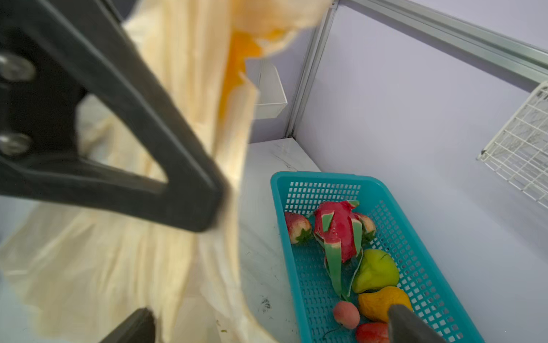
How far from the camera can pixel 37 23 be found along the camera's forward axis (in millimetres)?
51

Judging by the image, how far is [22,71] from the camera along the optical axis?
0.198 feet

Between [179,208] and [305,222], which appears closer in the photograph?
[179,208]

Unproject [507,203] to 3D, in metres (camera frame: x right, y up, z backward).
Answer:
(0.361, -0.048, -0.389)

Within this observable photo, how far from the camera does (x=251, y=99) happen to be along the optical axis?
0.214 ft

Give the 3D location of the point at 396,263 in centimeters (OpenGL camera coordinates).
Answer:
(23.3, -16.6, -47.2)

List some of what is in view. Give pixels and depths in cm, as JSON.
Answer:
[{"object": "teal basket", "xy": [451, 330], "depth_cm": 36.8}, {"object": "dragon fruit", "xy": [337, 231], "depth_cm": 45.5}]

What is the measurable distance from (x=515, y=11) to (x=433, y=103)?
0.481 feet

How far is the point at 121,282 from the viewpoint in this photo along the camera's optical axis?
8.7 centimetres

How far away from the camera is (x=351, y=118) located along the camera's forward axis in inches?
24.61

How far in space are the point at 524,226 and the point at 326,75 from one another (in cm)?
49.9

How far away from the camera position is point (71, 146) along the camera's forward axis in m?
0.079

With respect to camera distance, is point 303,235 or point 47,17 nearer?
point 47,17

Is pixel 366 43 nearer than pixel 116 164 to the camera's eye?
No

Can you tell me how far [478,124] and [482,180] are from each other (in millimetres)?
86

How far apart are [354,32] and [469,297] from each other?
0.558 meters

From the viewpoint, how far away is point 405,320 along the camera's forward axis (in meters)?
0.082

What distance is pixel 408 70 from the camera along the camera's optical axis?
1.608 ft
